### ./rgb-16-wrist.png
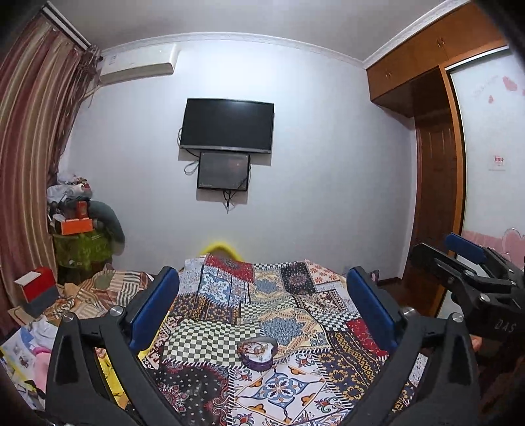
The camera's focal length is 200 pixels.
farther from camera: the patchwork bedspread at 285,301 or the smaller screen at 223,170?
the smaller screen
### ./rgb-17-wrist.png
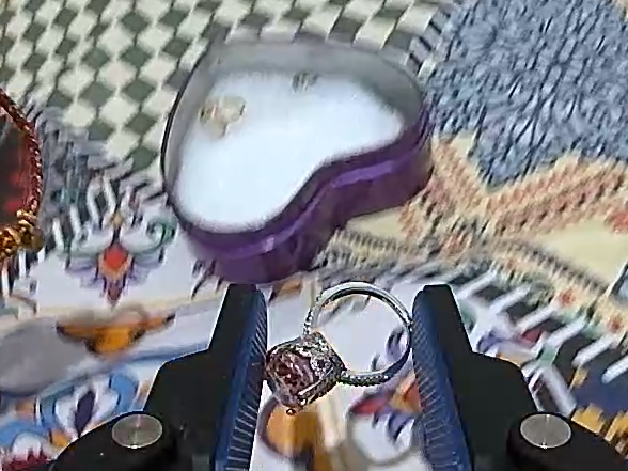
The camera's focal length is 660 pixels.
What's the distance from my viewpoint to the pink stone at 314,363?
~12.7 cm
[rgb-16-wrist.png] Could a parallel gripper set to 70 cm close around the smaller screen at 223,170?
yep
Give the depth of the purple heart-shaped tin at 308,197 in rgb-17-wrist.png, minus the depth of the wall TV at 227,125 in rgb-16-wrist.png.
-123.8 cm
